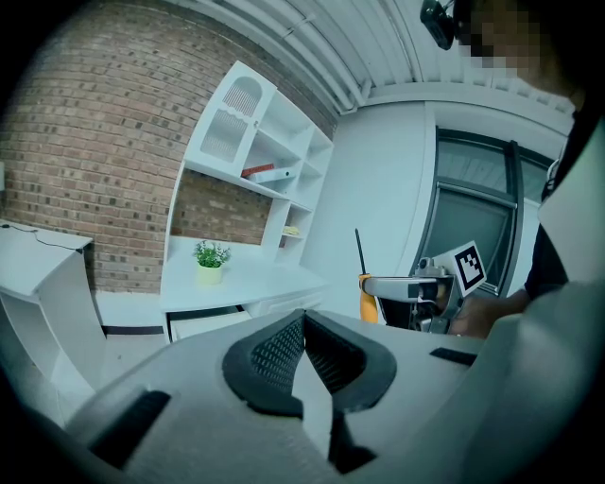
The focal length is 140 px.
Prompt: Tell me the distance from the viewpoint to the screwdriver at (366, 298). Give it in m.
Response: Looks like 0.198 m.

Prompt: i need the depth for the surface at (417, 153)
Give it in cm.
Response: 93.7 cm, roughly.

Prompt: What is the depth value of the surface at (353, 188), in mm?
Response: It's 1311 mm away.

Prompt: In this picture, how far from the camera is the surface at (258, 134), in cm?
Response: 75.1 cm.

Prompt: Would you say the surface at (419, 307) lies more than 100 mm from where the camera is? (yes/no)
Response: yes

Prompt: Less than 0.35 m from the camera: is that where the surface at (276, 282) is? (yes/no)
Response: no

